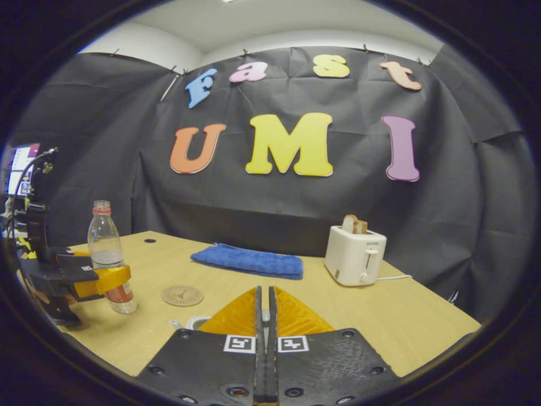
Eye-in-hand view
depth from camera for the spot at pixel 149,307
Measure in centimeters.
In camera coordinates, the spot at pixel 149,307 has a depth of 23.6cm.
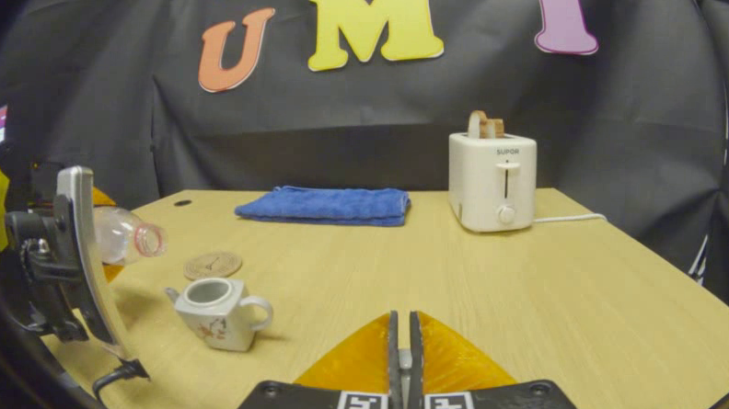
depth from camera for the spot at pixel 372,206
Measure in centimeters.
In camera coordinates, the spot at pixel 372,206 has a depth of 57.1cm.
